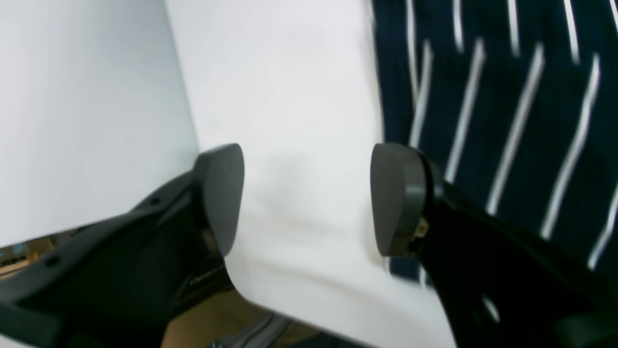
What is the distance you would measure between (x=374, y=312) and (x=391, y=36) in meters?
0.23

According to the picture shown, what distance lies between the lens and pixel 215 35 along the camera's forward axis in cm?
32.2

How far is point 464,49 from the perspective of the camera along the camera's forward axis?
163mm

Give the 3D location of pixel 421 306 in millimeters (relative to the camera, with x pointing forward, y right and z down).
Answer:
(212, 87, 105)

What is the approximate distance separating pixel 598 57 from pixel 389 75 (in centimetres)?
11.1

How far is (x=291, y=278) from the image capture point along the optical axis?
314mm

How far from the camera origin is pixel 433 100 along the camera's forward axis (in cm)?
18.0

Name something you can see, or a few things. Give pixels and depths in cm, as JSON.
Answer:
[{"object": "shirt", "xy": [507, 96], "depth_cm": 15.5}]

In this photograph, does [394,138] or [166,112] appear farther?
[166,112]

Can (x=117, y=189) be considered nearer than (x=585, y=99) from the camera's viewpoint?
No

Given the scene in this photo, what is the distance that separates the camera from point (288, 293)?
32.2cm

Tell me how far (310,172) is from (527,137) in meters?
0.17

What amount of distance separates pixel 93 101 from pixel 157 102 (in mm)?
72

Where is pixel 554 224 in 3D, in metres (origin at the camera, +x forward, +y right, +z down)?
(0.153, 0.142, 0.028)

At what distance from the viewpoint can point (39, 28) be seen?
0.29 m

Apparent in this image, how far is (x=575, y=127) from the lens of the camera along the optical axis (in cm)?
14.0

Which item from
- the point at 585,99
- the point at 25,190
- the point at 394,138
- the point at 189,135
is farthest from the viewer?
the point at 189,135

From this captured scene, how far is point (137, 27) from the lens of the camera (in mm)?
355
